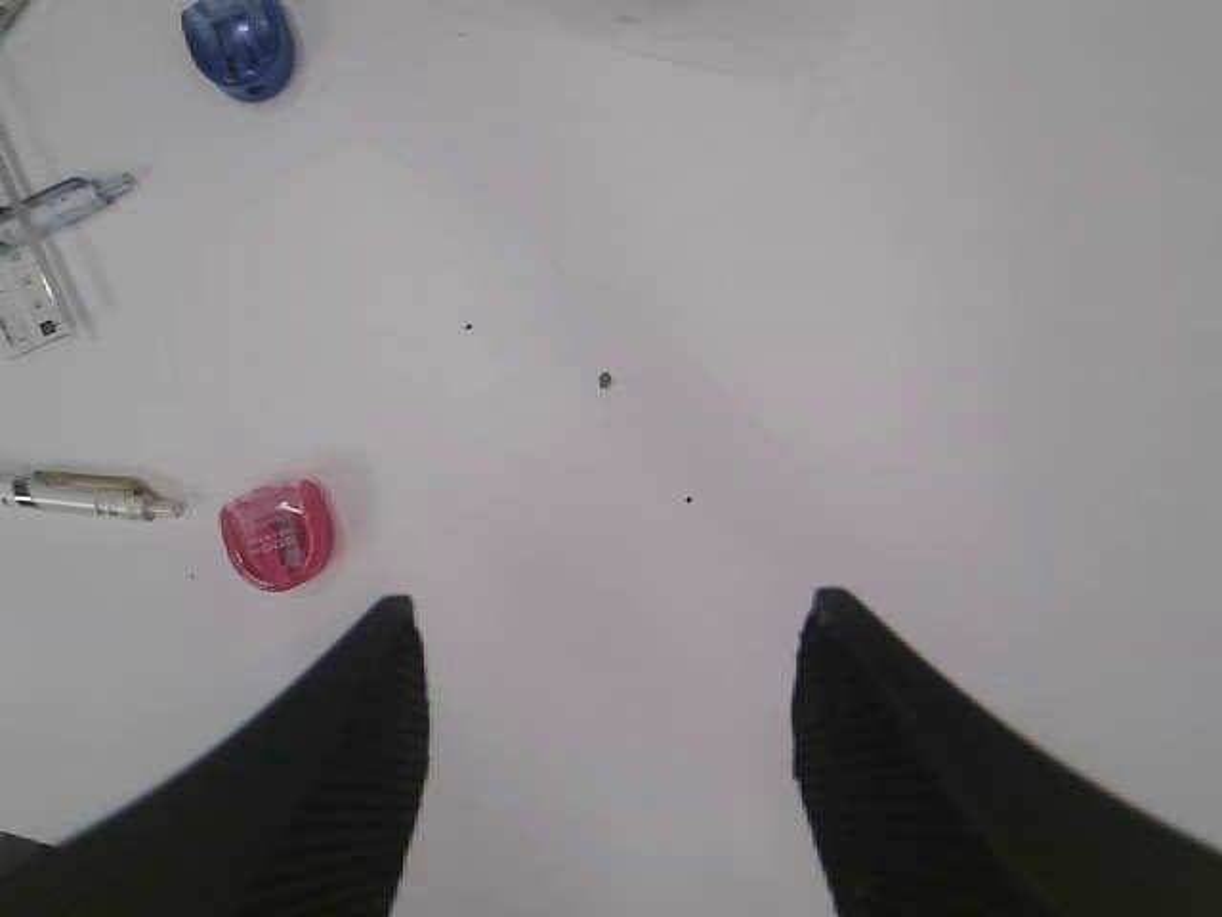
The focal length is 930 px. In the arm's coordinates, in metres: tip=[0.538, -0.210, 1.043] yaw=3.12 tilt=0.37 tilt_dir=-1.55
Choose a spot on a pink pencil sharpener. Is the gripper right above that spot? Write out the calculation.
Pink pencil sharpener: at (277, 526)
Going straight down, the gripper lands at: (604, 448)
Gap right in the picture ≈ -0.124 m
Gap up in the picture ≈ -0.028 m
Picture right, in the arm's axes = (cos(yaw), sin(yaw)) = (cos(3.12), sin(3.12)) = (-1.000, 0.022)
Picture up, in the arm's axes = (-sin(yaw), cos(yaw)) = (-0.022, -1.000)
Move = gap right × picture right + gap up × picture up = -0.124 × (-1.000, 0.022) + (-0.028) × (-0.022, -1.000) = (0.125, 0.025) m
Goal = tip + move = (0.538, -0.210) + (0.125, 0.025) = (0.663, -0.185) m
Length of the move = √(0.125² + 0.025²) = 0.127 m
Lined up (within 0.02 m)? 0.127 ≥ 0.02, so no
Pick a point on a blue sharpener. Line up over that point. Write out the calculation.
Blue sharpener: at (239, 39)
Going straight down, the gripper lands at: (604, 448)
Gap right in the picture ≈ -0.137 m
Gap up in the picture ≈ 0.158 m
Picture right, in the arm's axes = (cos(yaw), sin(yaw)) = (cos(3.12), sin(3.12)) = (-1.000, 0.022)
Picture up, in the arm's axes = (-sin(yaw), cos(yaw)) = (-0.022, -1.000)
Move = gap right × picture right + gap up × picture up = -0.137 × (-1.000, 0.022) + 0.158 × (-0.022, -1.000) = (0.134, -0.161) m
Goal = tip + move = (0.538, -0.210) + (0.134, -0.161) = (0.672, -0.371) m
Length of the move = √(0.134² + (-0.161)²) = 0.209 m
Lined up before moving (within 0.02 m)? 0.209 ≥ 0.02, so no
